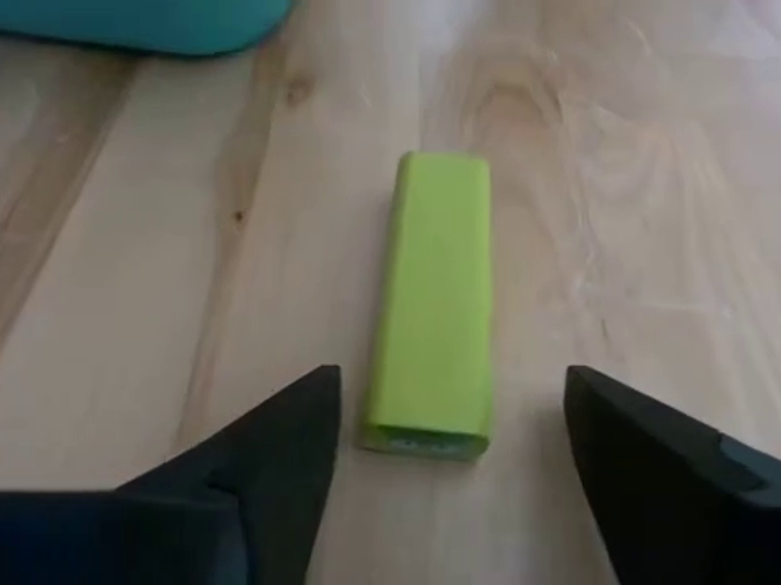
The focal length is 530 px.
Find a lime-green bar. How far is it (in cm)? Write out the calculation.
Location: (433, 301)
Opposite edges: (383, 299), (490, 310)
Apparent size = √((490 - 383)² + (310 - 299)²) = 108 px
Real size ≈ 2.3 cm
Depth = focal length × real size / apparent size = 530 × 2.3 / 108 = 11.3 cm
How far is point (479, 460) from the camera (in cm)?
10.7
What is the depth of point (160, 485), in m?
0.061
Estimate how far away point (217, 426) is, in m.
0.108
